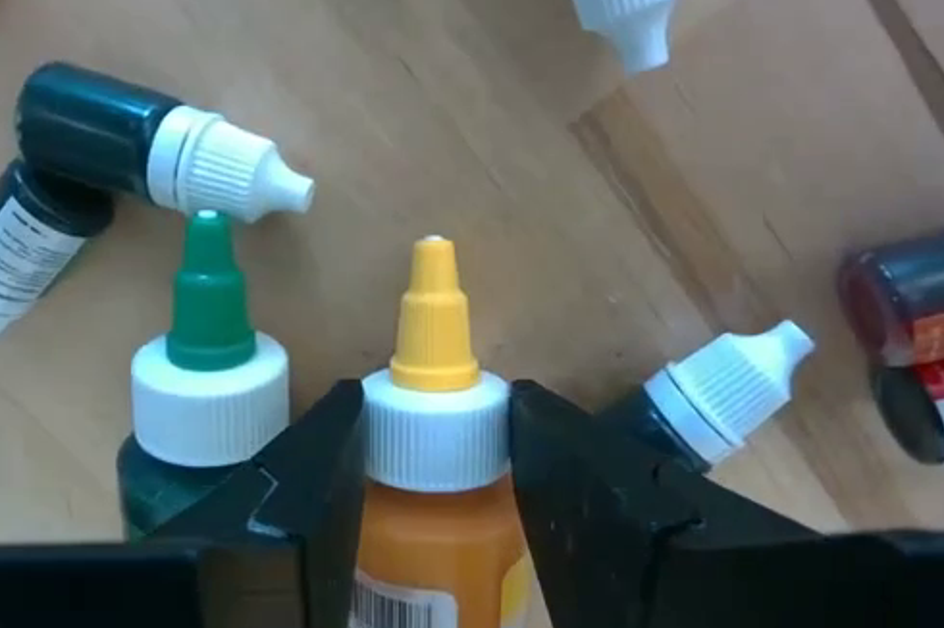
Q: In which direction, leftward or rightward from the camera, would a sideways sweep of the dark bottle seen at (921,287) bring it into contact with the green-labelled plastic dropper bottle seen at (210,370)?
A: leftward
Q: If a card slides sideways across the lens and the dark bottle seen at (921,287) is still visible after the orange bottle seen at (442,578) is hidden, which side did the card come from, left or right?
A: left
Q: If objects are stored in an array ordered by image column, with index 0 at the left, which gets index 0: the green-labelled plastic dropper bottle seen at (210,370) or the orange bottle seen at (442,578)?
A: the green-labelled plastic dropper bottle
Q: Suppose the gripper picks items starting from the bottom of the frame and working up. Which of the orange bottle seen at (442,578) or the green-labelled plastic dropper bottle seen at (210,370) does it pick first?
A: the orange bottle
